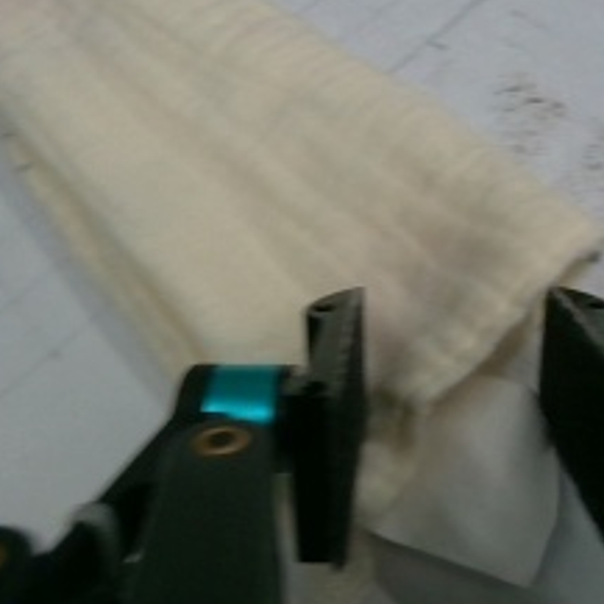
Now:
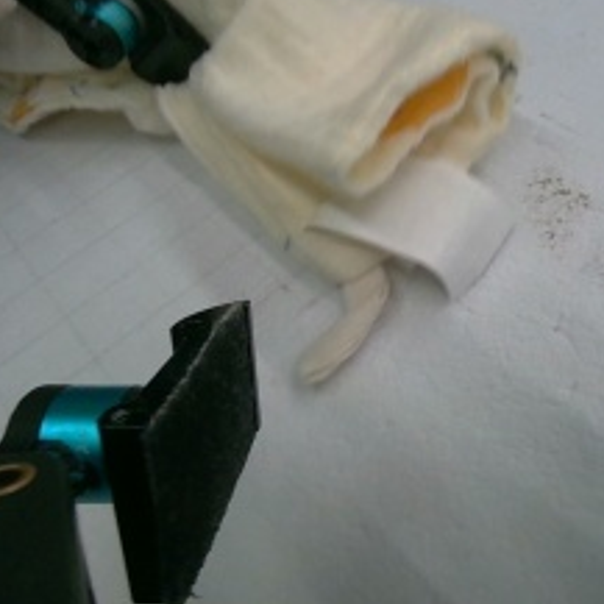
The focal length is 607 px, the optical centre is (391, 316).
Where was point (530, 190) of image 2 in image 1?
[497, 99]
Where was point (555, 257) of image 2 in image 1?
[523, 174]
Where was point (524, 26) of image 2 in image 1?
out of view
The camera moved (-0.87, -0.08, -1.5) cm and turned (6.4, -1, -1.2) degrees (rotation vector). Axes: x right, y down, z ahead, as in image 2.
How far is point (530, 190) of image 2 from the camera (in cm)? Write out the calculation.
Match in image 1: (497, 99)
Lens distortion: small
Without the rotation = (497, 99) rotated by (-6.4, 1, 1.2) degrees = (508, 175)
Parallax in x = 508 − 530 = -22 px
Pixels from centre = 508 − 391 = 117 px
Depth = (focal length × move right − pixels from centre × move ahead) ÷ parallax = (607 × (-0.87) − 117 × (-1.5)) ÷ (-22) = (-528.09 − (-175.5)) ÷ (-22) = -352.59 ÷ (-22) = 16.0 cm
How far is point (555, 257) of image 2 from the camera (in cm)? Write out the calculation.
Match in image 1: (523, 174)
Lens distortion: small
Without the rotation = (523, 174) rotated by (-6.4, 1, 1.2) degrees = (534, 246)
Parallax in x = 534 − 555 = -21 px
Pixels from centre = 534 − 391 = 143 px
Depth = (focal length × move right − pixels from centre × move ahead) ÷ parallax = (607 × (-0.87) − 143 × (-1.5)) ÷ (-21) = (-528.09 − (-214.5)) ÷ (-21) = -313.59 ÷ (-21) = 14.9 cm
